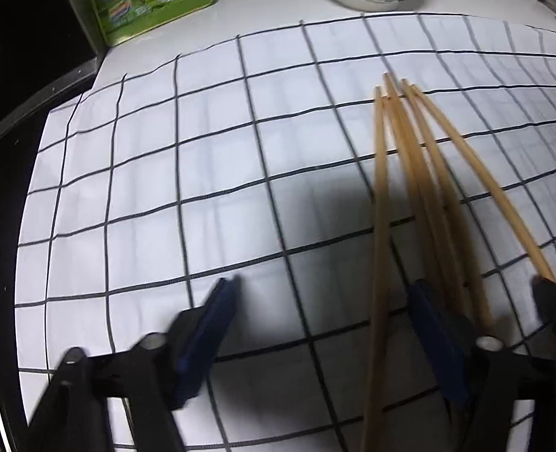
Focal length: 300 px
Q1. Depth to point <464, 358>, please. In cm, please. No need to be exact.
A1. 6 cm

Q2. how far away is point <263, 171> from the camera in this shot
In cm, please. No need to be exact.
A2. 15 cm

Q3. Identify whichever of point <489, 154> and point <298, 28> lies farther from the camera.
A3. point <298, 28>

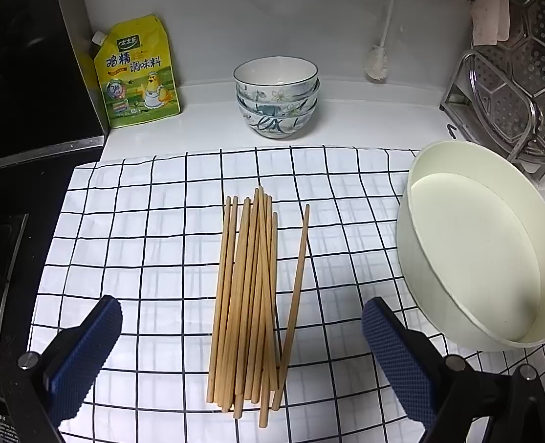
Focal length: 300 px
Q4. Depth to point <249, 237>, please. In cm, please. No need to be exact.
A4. 34 cm

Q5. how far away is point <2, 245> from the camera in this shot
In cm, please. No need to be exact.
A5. 30 cm

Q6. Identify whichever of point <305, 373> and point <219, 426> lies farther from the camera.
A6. point <305, 373>

